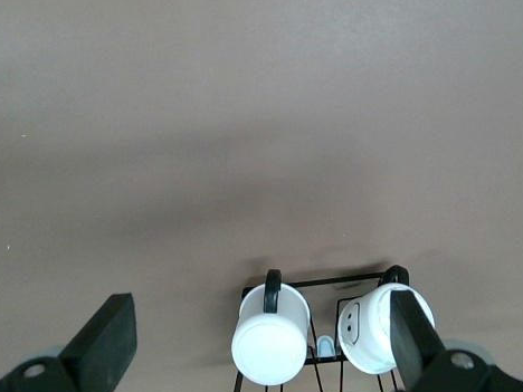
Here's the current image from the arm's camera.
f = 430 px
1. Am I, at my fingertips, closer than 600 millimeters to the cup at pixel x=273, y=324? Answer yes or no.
Yes.
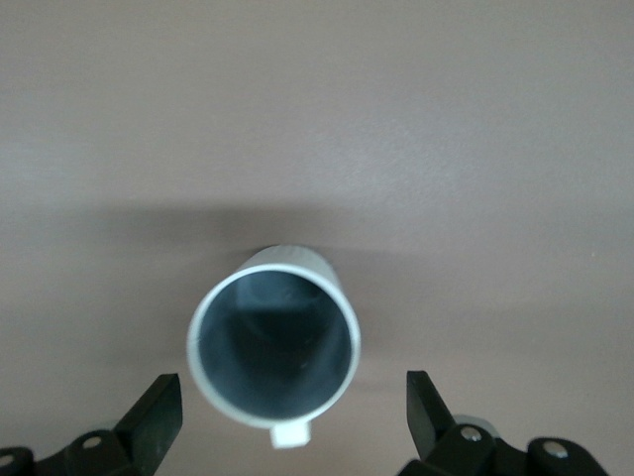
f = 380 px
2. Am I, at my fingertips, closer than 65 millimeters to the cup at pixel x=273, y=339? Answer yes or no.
No.
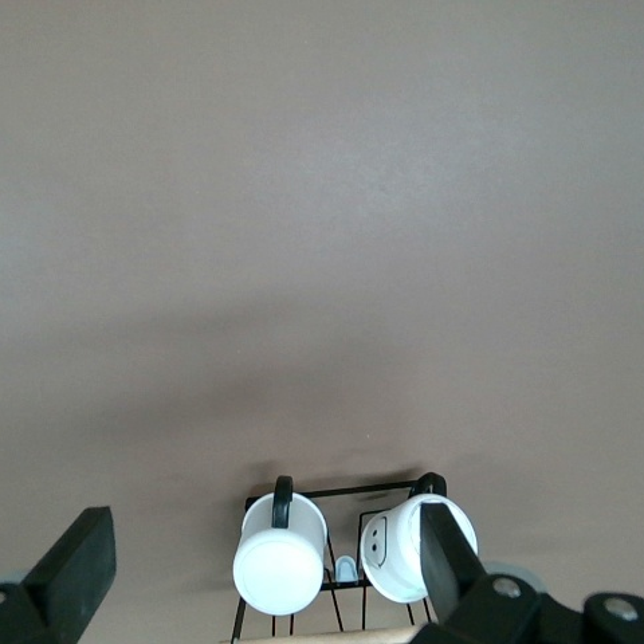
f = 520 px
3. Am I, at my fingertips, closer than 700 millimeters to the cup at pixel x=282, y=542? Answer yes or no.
Yes.
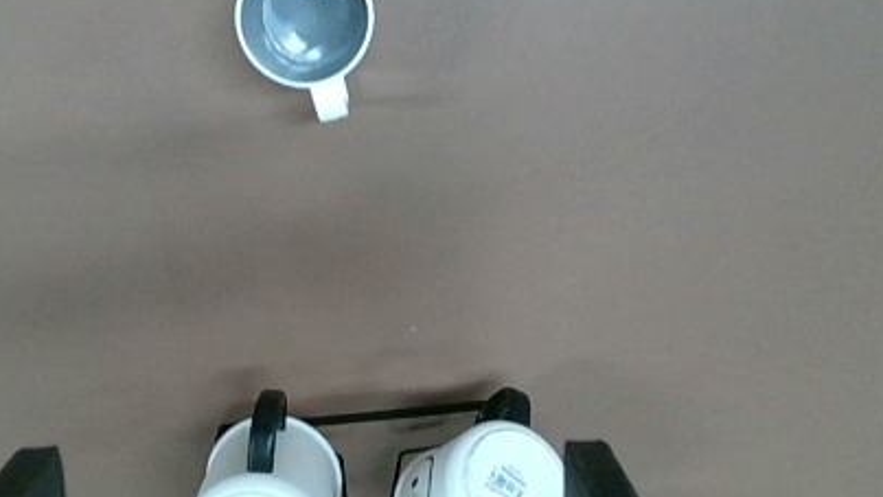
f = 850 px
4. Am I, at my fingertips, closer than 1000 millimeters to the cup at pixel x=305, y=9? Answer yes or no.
Yes.
